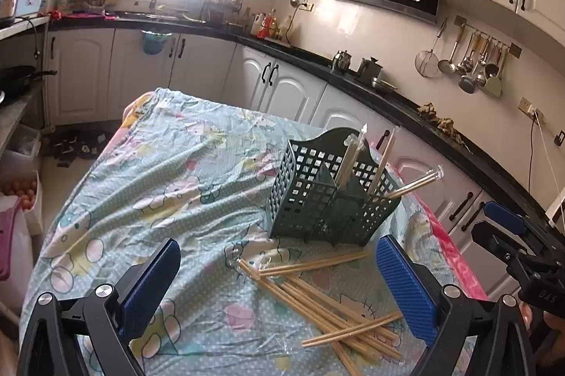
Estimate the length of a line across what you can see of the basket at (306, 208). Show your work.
Real span ≈ 17.4 cm
Opposite edges: (328, 241), (342, 127)
Span in the image = √((342 − 328)² + (241 − 127)²) = 115 px
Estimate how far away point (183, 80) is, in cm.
140.5
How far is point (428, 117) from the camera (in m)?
1.00
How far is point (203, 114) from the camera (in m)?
0.58
